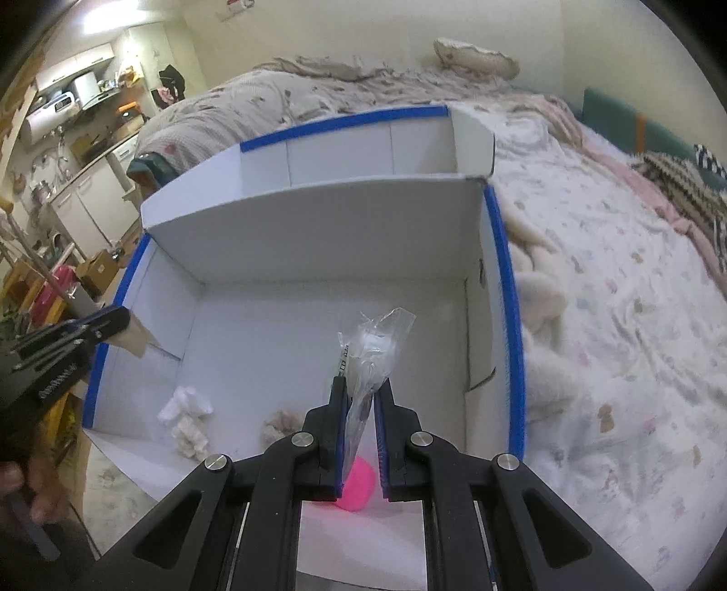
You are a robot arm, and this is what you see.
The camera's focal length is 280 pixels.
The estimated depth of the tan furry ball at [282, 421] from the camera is 9.0 inches.
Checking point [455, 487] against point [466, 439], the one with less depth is point [455, 487].
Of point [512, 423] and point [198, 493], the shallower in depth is point [198, 493].
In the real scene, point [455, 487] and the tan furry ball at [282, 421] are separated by 8.0 inches, point to point.
